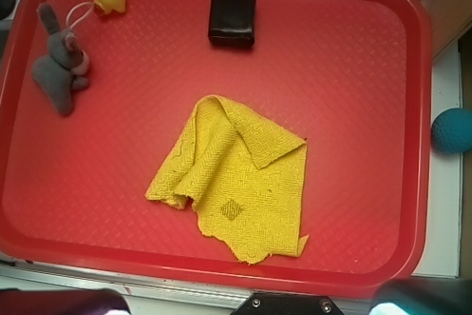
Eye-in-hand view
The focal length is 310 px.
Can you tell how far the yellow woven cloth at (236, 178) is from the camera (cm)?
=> 29.5 centimetres
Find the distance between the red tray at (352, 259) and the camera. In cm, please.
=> 29.3 centimetres
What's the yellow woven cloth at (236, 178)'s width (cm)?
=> 13.5 centimetres
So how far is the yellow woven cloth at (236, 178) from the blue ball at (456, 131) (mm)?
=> 210 millimetres
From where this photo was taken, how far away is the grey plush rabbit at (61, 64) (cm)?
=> 27.8 centimetres
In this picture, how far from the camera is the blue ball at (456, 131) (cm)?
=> 28.2 centimetres
